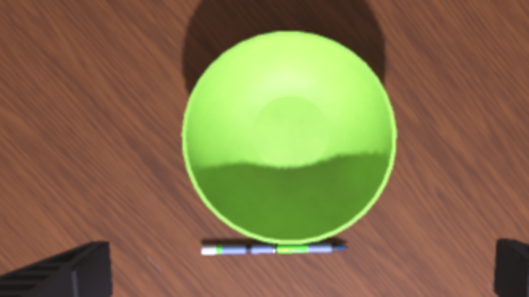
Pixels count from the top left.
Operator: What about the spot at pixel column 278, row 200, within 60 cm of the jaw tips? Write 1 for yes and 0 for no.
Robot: 1
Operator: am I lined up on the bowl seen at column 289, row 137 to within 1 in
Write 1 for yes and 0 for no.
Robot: 1
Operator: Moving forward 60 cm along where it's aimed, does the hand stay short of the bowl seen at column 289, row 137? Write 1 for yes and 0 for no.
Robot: 0
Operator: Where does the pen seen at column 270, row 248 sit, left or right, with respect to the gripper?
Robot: left
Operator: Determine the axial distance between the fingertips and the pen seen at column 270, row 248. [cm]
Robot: 33.9
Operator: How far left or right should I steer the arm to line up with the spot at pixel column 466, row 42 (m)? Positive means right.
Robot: 0.150
